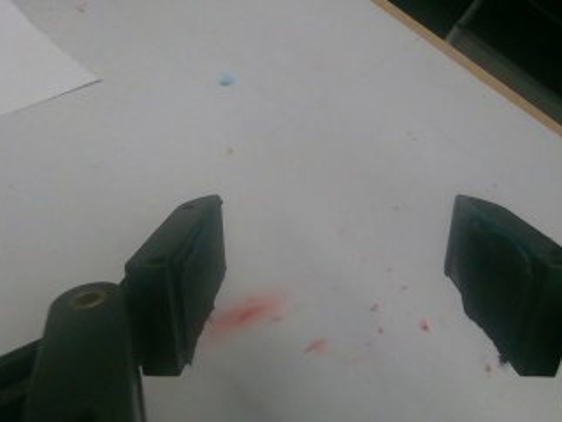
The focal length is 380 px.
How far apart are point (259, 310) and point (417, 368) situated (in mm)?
74

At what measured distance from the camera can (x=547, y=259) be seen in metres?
0.065

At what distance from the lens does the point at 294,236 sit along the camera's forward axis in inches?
7.23

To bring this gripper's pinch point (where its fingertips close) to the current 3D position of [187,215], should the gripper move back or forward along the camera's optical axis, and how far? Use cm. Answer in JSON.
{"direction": "back", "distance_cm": 2.0}

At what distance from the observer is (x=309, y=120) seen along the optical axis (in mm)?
244

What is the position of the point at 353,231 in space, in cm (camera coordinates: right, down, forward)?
(3.9, 1.1, 19.9)

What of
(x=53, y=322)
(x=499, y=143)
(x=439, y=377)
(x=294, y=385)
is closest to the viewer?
(x=53, y=322)

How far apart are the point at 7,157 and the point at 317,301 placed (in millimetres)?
140

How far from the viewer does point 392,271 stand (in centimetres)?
19.1

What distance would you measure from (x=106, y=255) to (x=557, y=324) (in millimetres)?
143

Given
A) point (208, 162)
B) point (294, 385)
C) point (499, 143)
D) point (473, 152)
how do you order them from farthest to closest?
1. point (499, 143)
2. point (473, 152)
3. point (208, 162)
4. point (294, 385)

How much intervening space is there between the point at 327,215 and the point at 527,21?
1.625 m

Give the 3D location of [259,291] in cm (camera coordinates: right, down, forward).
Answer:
(-0.9, 3.3, 16.0)

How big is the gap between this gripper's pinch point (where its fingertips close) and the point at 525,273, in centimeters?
5.2

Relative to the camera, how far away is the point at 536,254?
6.7cm

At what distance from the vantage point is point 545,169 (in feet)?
1.046

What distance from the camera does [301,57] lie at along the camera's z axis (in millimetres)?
287

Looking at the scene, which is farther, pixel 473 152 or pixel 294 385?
pixel 473 152

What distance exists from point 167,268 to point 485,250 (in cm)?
6.6

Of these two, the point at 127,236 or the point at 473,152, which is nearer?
the point at 127,236

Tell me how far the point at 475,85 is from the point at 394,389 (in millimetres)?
336

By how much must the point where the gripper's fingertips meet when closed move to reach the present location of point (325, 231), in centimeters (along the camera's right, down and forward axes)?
(0.6, 0.4, 8.1)

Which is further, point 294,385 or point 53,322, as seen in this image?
point 294,385

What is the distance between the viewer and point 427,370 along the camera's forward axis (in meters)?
0.164

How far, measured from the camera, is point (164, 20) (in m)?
0.256

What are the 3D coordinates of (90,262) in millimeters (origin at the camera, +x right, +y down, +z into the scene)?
(-70, 19, 145)

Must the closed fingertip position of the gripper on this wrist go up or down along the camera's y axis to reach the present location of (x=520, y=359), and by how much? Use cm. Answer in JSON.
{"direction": "down", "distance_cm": 2.3}
